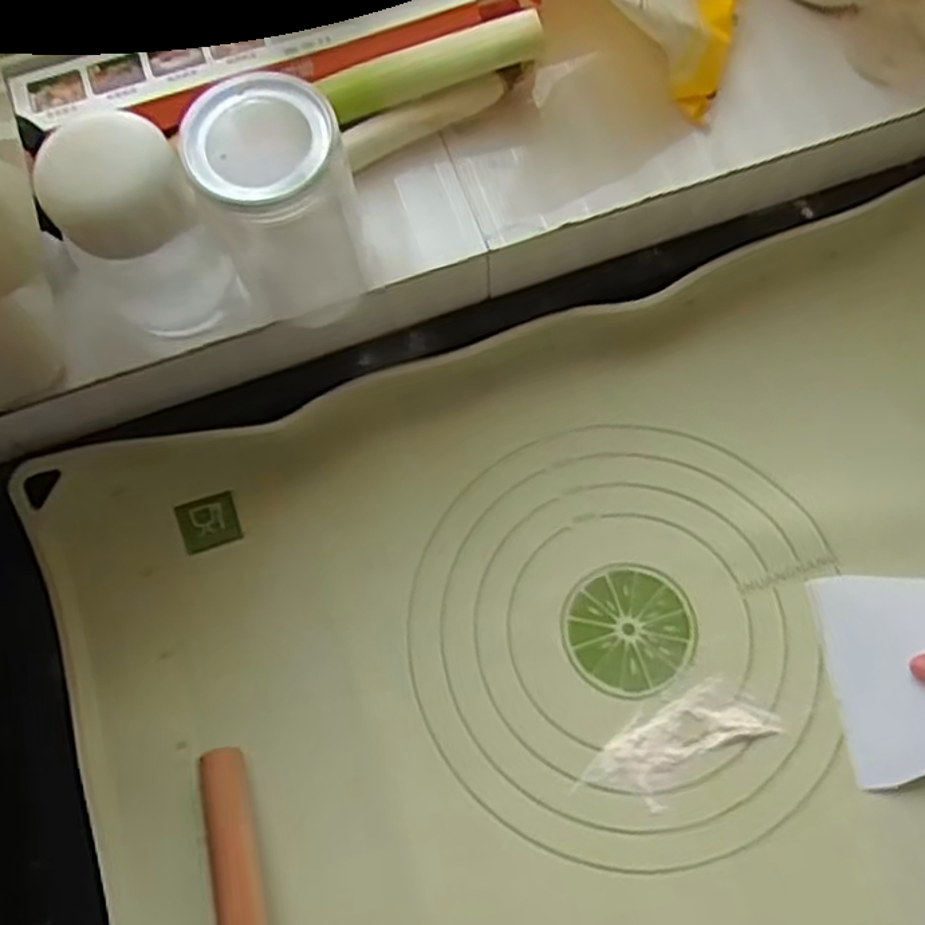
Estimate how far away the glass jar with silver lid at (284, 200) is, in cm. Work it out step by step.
Edges: (233, 76), (326, 324)
Real span: about 13.7 cm
Span in the image = sqrt((326 - 233)^2 + (324 - 76)^2) = 265 px
Focal length: about 900 px
Depth = focal length * real span / span in the image = 900 * 13.7 / 265 = 46.5 cm
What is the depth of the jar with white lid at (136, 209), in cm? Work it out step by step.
Edges: (77, 116), (189, 336)
Real span: about 12.9 cm
Span in the image = sqrt((189 - 77)^2 + (336 - 116)^2) = 247 px
Depth = focal length * real span / span in the image = 900 * 12.9 / 247 = 47.0 cm
